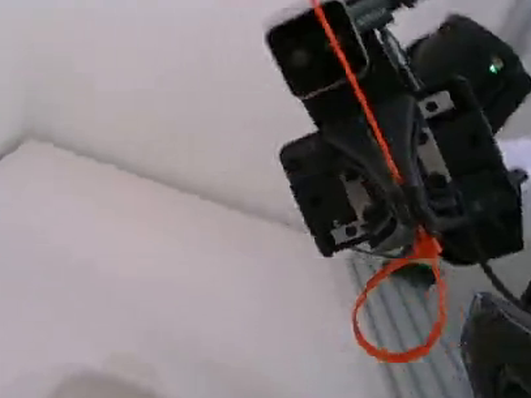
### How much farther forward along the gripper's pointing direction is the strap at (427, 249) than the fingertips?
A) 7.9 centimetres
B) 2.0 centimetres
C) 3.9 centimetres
A

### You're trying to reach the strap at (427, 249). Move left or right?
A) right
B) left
A

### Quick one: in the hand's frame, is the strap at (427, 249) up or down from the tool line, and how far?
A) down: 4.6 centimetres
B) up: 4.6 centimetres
A

